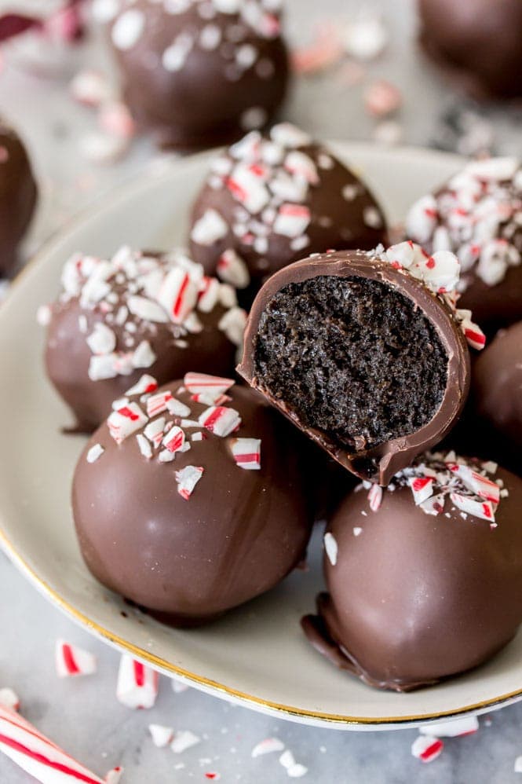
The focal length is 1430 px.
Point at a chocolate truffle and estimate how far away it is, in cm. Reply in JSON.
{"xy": [192, 498], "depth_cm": 19.7}
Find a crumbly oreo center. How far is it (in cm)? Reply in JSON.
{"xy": [352, 359], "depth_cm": 19.2}
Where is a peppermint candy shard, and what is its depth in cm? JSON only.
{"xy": [136, 683], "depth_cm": 21.6}
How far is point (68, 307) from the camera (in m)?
0.22
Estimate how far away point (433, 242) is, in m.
0.22
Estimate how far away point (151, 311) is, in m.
0.22
